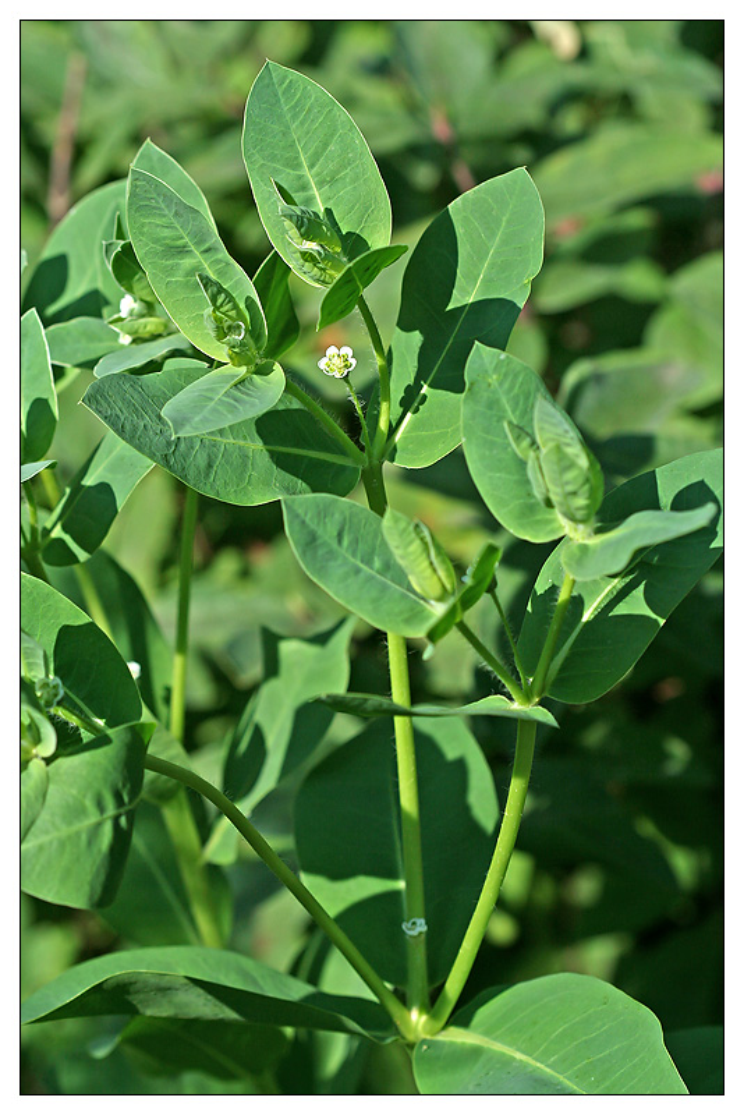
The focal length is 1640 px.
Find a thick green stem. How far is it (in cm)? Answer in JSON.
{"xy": [410, 824], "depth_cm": 35.6}
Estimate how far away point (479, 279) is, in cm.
34.2
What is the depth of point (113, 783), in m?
0.31
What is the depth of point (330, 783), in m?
0.41
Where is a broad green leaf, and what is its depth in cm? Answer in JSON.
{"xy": [198, 993], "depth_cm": 34.4}
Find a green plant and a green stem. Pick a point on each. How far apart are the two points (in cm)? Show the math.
Green plant: pixel (369, 565), depth ~ 31.2 cm
Green stem: pixel (491, 880), depth ~ 33.9 cm
Offset across the image ~ 7.0 cm
Depth offset = 33.9 - 31.2 = 2.7 cm
Straight-line distance = sqrt(offset across the image**2 + depth offset**2) = sqrt(7.0**2 + 2.7**2) = 7.5 cm
